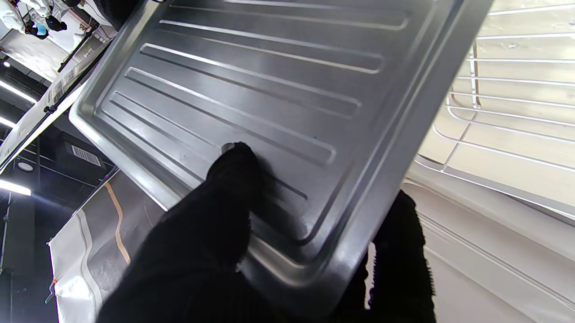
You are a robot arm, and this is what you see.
Relative to the camera, the surface at [104, 296] is deeper than the surface at [533, 90] by 22.0 inches.
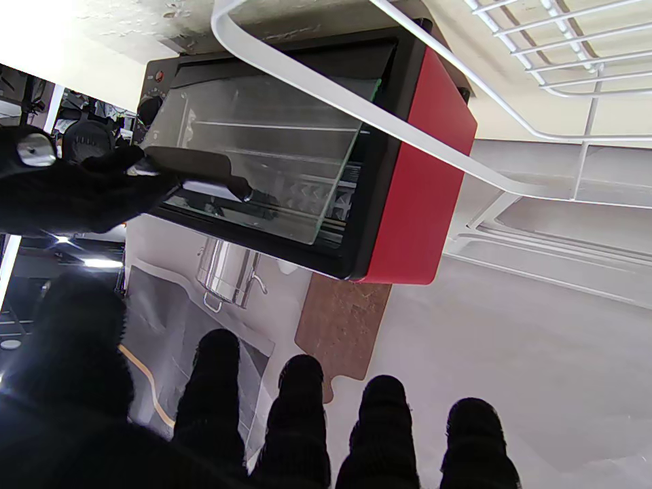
Relative to the camera, the surface at [153, 380] is deeper than the surface at [341, 320] by 14.9 inches.
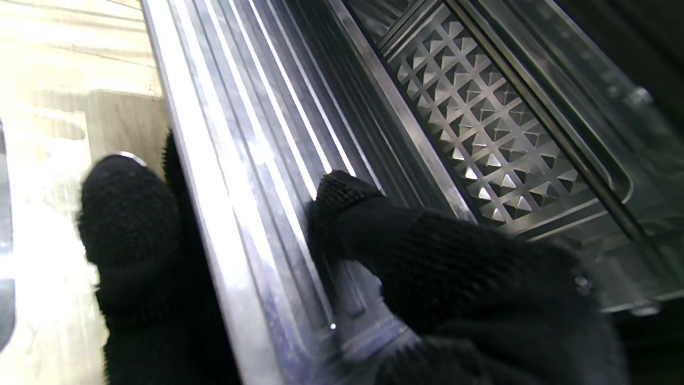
Relative to the camera, the surface at [495, 18] is deeper than the surface at [86, 152] by 2.8 inches.
